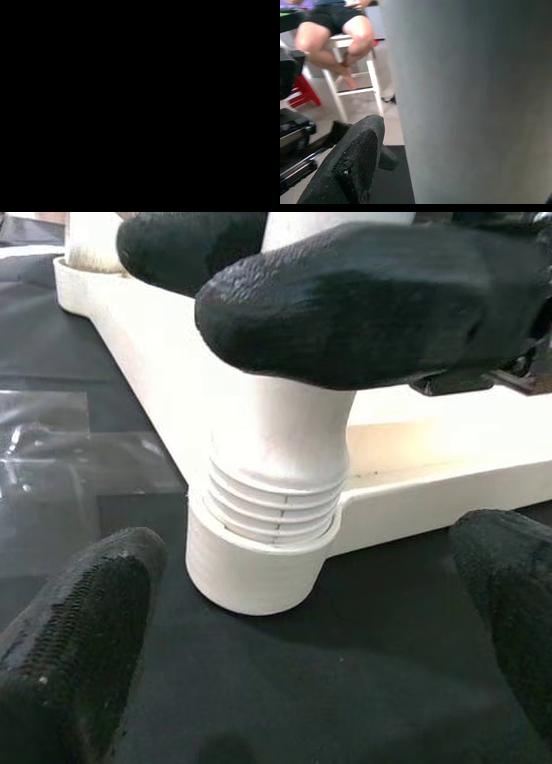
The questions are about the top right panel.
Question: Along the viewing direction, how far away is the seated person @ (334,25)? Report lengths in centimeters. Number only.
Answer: 98.6

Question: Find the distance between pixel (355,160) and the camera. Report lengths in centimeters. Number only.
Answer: 6.3

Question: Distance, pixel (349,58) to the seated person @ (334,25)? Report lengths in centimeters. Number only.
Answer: 20.2

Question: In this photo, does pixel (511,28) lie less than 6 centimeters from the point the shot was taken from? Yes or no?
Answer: Yes

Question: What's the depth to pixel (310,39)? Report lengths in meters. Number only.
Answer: 0.899

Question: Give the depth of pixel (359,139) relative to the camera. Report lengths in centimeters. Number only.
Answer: 7.2

